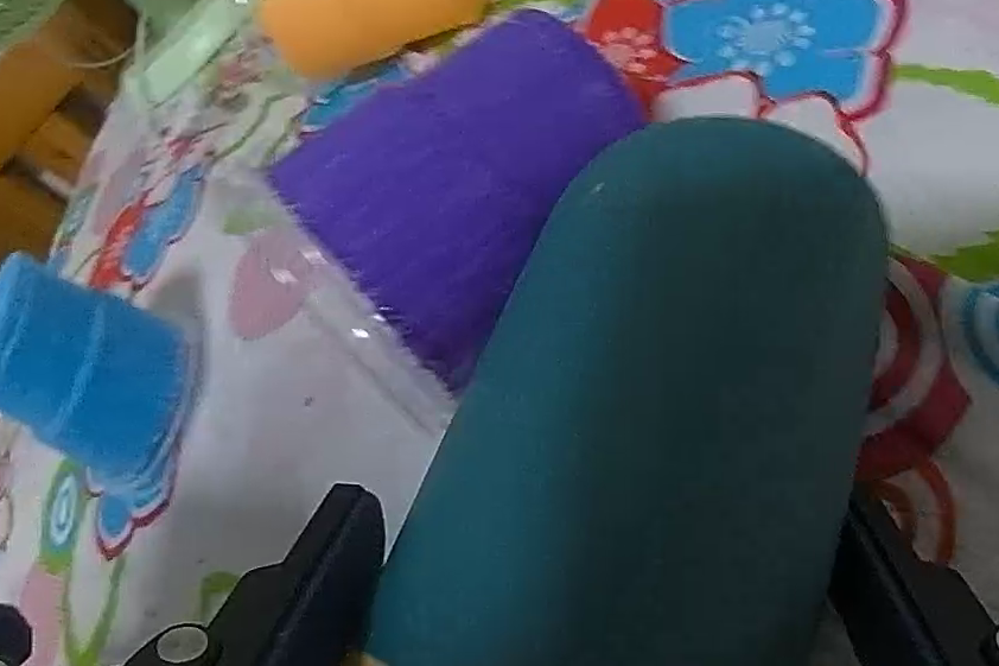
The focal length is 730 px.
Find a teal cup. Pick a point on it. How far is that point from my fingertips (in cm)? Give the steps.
Where the fingertips would meet: at (607, 507), depth ≈ 12.9 cm
Teal cup: at (641, 443), depth ≈ 8.4 cm
Ahead = object depth − fingertip depth = 8.4 − 12.9 = -4.5 cm
Right of the fingertips ≈ 0.4 cm
Down from the fingertips ≈ -2.0 cm
Total distance = √(ahead² + right² + down²) = √((-4.5)² + 0.4² + (-2.0)²) = 4.9 cm
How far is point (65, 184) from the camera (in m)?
0.69
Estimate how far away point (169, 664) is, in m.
0.07
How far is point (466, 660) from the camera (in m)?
0.07
